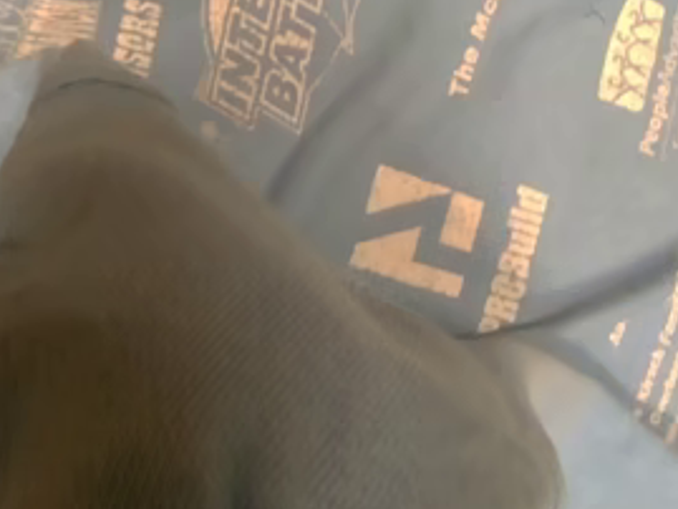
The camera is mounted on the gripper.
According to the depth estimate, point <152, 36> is 272 mm from the camera.
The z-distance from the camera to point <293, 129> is 284 mm.
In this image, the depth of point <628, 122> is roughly 312 mm.
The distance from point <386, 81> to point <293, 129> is 38 mm.
